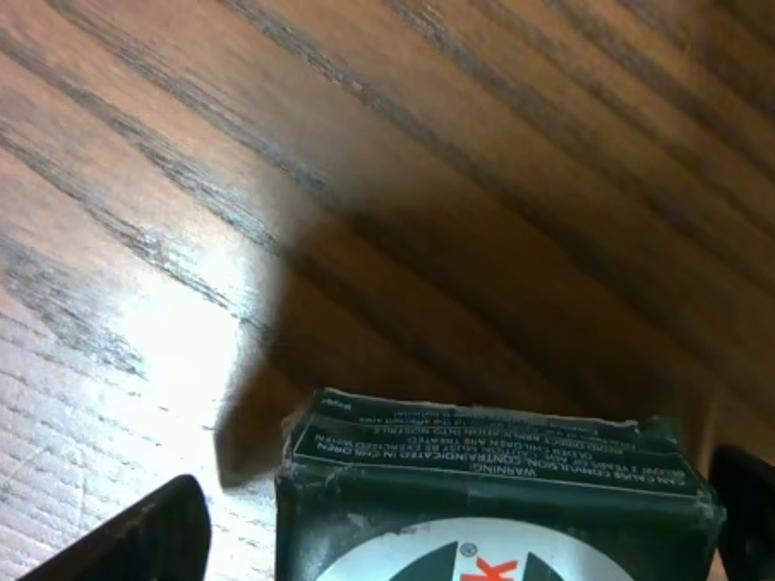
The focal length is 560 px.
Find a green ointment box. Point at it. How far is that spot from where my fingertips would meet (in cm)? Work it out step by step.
Where the fingertips would meet: at (437, 510), depth ≈ 9.5 cm
Green ointment box: at (465, 511), depth ≈ 7.1 cm
Forward = object depth − fingertip depth = 7.1 − 9.5 = -2.4 cm
Right of the fingertips ≈ 0.4 cm
Down from the fingertips ≈ -0.8 cm
Distance = √(forward² + right² + down²) = √((-2.4)² + 0.4² + (-0.8)²) = 2.6 cm
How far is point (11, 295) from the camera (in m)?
0.092
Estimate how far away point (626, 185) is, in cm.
8.5
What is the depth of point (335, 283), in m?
0.091
